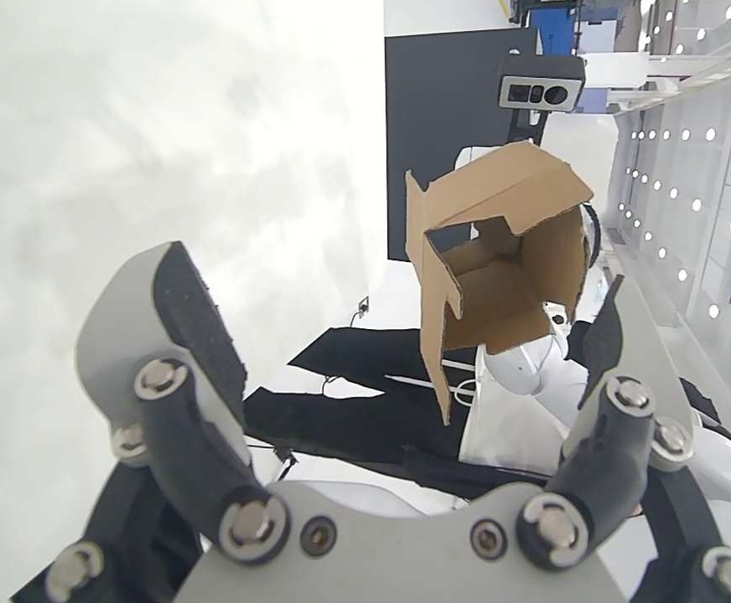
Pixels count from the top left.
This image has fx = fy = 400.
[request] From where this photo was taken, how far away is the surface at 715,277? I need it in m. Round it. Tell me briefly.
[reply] About 5.73 meters.
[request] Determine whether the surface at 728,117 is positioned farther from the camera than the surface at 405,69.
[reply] Yes
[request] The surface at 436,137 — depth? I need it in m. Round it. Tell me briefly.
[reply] The depth is 1.19 meters.
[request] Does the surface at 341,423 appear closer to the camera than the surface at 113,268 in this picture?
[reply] No
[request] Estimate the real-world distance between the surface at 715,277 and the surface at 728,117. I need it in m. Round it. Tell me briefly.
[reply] Best guess: 2.57 meters.
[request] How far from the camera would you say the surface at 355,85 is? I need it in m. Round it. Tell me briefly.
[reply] I'd say 0.60 meters.
